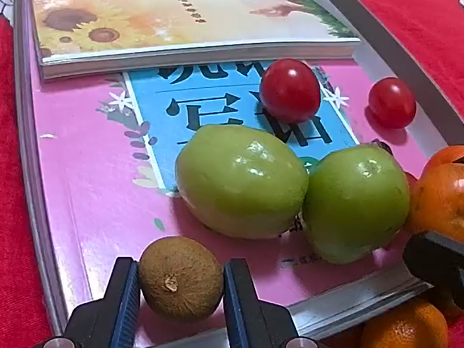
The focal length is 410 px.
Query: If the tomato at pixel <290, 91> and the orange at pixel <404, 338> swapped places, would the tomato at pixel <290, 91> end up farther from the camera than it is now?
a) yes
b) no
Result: b) no
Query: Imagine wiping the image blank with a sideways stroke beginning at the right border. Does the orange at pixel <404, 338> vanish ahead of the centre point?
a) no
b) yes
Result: b) yes
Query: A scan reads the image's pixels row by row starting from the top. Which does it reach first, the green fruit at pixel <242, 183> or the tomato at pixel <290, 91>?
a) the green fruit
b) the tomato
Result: b) the tomato
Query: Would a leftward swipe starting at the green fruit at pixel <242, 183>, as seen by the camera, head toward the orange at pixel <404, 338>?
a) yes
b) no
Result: b) no
